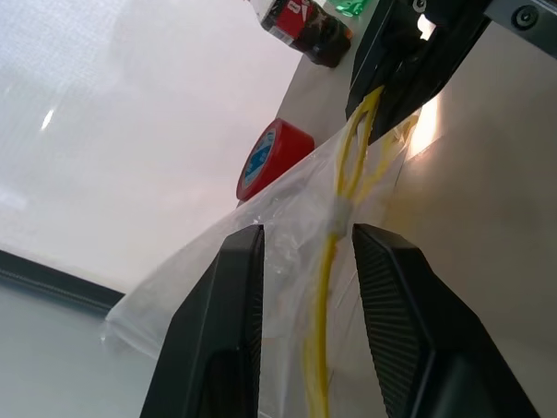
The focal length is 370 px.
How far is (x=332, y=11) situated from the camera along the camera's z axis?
564 millimetres

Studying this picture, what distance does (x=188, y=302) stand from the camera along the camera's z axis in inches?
2.74

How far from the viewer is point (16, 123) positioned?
0.678 m

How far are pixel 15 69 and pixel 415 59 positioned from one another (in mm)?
774

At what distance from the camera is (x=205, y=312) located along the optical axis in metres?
0.065

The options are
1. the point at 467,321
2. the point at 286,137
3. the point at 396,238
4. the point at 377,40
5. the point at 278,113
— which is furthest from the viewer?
the point at 278,113

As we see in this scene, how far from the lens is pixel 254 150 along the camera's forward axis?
1.624ft

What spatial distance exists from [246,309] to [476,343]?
1.55 inches

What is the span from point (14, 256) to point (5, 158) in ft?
0.616

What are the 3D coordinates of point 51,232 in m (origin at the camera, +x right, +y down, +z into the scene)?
(-0.458, 0.048, 0.724)

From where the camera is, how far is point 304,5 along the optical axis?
450 millimetres

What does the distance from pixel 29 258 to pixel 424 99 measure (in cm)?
79.4

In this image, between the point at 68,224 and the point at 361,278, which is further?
the point at 68,224

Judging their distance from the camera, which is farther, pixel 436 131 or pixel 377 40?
pixel 436 131

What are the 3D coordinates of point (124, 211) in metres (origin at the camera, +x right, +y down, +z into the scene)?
(-0.328, 0.006, 0.769)

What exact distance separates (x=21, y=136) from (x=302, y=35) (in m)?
0.572

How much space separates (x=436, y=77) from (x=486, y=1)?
0.035m

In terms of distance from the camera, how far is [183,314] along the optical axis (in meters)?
0.067

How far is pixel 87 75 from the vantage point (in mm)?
709

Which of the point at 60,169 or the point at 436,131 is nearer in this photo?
the point at 436,131

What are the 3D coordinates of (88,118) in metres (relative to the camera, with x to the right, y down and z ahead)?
(-0.382, -0.181, 0.720)

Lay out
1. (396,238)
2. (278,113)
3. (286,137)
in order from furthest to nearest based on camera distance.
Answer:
(278,113) > (286,137) > (396,238)

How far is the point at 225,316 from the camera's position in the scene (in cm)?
6.3
